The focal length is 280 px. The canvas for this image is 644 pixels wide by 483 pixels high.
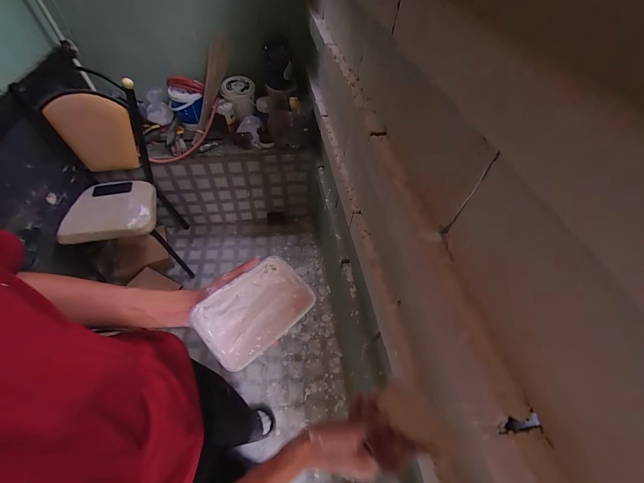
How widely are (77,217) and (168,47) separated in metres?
0.897

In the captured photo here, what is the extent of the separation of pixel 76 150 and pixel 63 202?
0.254 metres

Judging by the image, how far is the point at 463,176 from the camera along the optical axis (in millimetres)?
515

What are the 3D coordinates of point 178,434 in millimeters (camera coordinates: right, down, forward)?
(-202, 271, 390)

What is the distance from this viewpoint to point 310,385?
1.346 metres

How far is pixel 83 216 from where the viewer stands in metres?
1.183

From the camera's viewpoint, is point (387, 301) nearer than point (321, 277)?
Yes

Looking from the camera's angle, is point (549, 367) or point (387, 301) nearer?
point (549, 367)

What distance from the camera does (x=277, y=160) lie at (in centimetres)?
160.0

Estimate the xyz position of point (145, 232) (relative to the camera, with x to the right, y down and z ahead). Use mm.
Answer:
(-796, -41, 1251)

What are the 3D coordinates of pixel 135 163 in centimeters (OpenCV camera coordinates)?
(-90.5, -38.0, 134.5)

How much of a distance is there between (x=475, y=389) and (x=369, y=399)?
5.69 inches

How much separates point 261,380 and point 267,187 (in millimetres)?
1097

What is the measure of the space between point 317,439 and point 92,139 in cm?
151.3

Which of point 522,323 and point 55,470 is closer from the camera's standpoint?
point 55,470

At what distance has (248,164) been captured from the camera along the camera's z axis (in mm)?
1538

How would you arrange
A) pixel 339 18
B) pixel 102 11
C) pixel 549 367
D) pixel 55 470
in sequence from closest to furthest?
pixel 55 470 → pixel 549 367 → pixel 339 18 → pixel 102 11

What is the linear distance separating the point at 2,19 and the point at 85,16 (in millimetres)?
284

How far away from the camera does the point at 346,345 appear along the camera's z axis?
1.465 meters

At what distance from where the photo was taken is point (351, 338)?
57.88 inches

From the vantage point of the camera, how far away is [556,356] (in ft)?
1.202

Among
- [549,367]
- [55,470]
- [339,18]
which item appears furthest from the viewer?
[339,18]

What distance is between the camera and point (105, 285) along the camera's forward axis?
0.396 meters
